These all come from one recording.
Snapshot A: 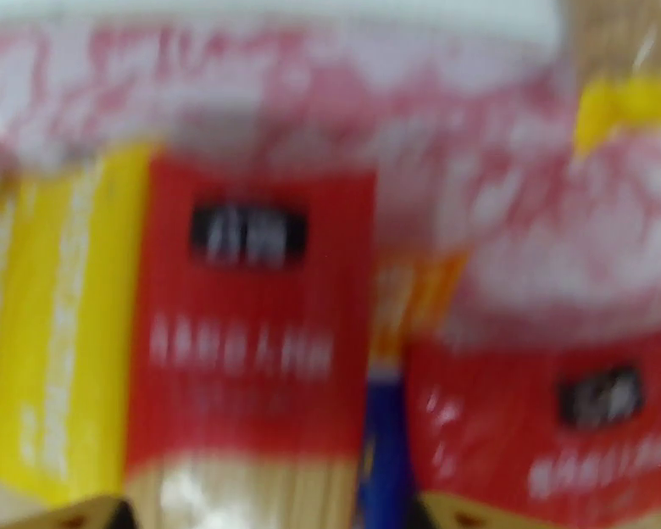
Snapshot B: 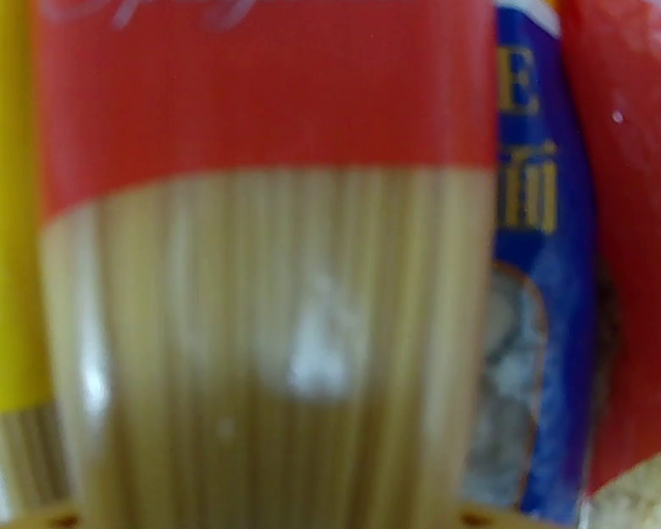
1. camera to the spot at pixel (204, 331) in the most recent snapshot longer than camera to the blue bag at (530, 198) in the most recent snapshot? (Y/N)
N
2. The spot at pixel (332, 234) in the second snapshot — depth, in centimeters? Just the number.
5.7
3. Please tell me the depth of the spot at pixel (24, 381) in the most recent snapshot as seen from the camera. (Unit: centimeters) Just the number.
8.4
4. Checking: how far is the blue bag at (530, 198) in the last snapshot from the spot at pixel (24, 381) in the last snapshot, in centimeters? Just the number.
9.1
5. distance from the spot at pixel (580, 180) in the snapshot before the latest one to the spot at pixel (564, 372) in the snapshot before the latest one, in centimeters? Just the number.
11.0
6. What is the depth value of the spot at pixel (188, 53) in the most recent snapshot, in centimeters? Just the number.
5.2
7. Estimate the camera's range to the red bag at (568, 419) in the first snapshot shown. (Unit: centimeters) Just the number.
20.4
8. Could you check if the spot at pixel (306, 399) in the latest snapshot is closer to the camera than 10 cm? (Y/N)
Y
